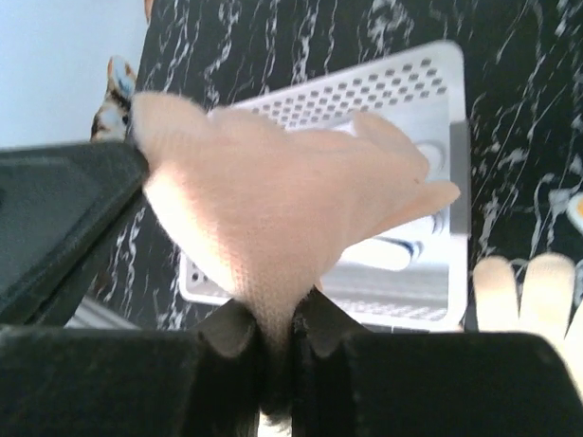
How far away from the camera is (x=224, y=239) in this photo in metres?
0.10

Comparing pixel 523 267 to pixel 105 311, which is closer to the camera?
pixel 523 267

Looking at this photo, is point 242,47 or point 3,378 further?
point 242,47

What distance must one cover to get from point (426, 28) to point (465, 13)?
3.7cm

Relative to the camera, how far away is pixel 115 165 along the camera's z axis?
90 millimetres

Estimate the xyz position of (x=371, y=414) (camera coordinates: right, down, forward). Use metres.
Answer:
(0.006, 0.015, 0.029)

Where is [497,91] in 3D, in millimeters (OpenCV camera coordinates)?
(180, -111, 325)

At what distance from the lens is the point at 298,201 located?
4.20 inches

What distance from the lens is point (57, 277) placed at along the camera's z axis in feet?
0.30

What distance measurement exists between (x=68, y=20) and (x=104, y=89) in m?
0.12

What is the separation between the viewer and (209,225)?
9.8 cm

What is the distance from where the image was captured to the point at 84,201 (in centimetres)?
8.8

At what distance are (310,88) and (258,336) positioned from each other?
30.6 cm

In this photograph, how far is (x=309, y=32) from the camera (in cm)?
46.3

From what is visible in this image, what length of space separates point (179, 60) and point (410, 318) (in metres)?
0.57

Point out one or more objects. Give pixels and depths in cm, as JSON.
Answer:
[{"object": "cream-white knit glove", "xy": [280, 216], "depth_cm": 10.3}, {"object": "white perforated plastic basket", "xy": [364, 93], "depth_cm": 34.4}]

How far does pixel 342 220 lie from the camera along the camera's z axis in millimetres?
120

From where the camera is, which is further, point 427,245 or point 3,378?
point 427,245
